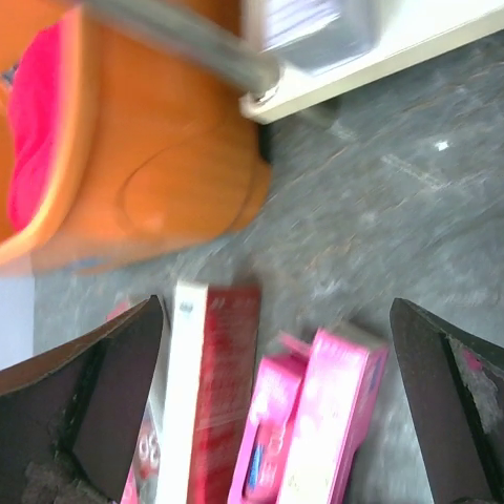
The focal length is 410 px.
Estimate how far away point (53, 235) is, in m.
0.238
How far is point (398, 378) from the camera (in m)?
0.255
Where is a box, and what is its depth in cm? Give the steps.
Pixel: (348, 361)
Opposite edges: (298, 410), (369, 426)
Span in the image = √((369 − 298)² + (426 − 410)²) = 73 px
Physical span ≈ 4.6 cm
Depth = focal length × physical span ÷ span in the image = 410 × 4.6 ÷ 73 = 25.8 cm
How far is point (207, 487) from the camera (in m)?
0.307
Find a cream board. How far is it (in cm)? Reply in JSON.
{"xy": [424, 28], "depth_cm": 19.3}
